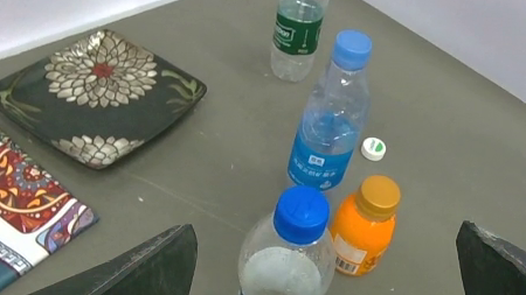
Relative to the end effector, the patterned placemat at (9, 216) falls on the left.
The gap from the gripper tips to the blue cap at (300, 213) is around 9.9cm.
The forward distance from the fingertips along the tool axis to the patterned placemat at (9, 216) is 17.9cm.
